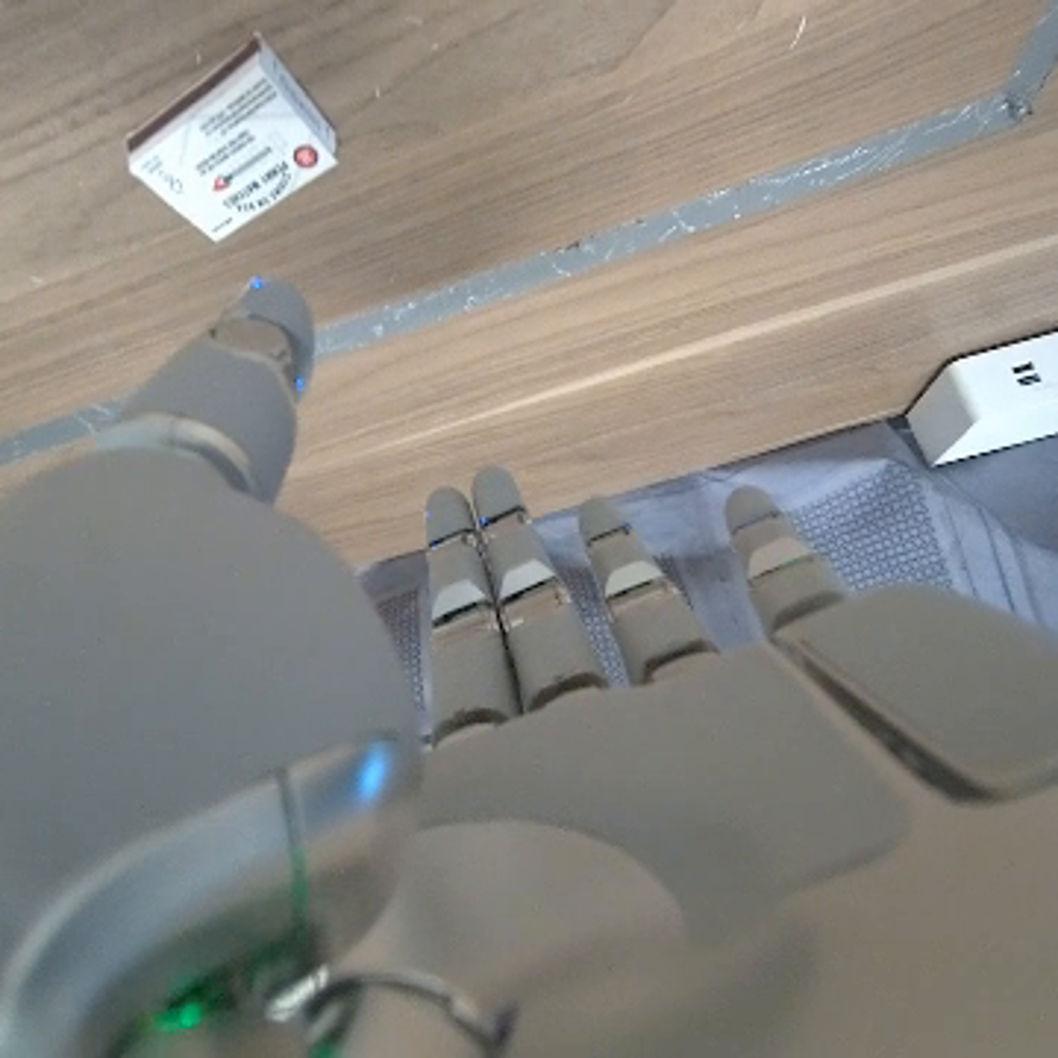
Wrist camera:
[request] Sanity check: how long is the box at column 233, row 148 really?
A: 112 mm
B: 233 mm
C: 26 mm
D: 54 mm
[reply] D
[request] What's the camera depth reading for the box at column 233, row 148?
A: 197 mm
B: 651 mm
C: 108 mm
D: 358 mm
[reply] A
